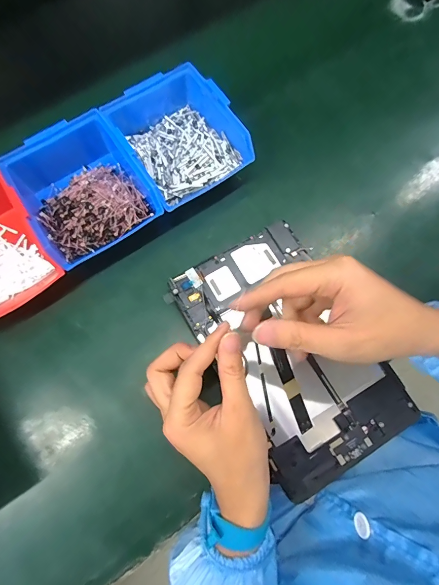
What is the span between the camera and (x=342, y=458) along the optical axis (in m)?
0.31

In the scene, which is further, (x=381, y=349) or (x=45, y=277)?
(x=45, y=277)

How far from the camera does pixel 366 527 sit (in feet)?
0.97

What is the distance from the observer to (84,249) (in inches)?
13.91

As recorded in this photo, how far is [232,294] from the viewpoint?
35.7cm

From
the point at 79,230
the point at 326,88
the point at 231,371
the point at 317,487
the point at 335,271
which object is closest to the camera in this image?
the point at 335,271

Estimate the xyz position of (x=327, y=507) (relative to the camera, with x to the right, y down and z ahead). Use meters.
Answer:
(0.112, 0.223, 0.348)

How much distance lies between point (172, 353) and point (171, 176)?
0.22m

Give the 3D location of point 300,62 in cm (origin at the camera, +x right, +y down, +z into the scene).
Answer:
(11.4, -32.3, 46.8)

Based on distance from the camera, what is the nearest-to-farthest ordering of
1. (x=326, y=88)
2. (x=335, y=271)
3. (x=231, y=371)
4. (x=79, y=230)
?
(x=335, y=271) → (x=231, y=371) → (x=79, y=230) → (x=326, y=88)

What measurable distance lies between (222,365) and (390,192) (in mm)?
323

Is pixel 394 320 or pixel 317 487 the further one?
pixel 317 487

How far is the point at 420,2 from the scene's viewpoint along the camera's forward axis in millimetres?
495

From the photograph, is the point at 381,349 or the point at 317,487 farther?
the point at 317,487

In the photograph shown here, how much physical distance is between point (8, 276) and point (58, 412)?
0.518 feet

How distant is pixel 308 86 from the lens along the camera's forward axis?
0.46 metres

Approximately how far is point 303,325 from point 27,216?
280mm

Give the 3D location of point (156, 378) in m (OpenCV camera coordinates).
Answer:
(-0.053, 0.072, 0.281)

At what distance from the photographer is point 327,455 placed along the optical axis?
315 millimetres

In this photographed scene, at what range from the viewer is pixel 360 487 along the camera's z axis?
0.34m

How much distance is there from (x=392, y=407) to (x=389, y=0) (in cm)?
56.5

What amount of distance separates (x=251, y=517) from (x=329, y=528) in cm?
13.4

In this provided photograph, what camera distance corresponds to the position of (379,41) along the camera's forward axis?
46.6 centimetres
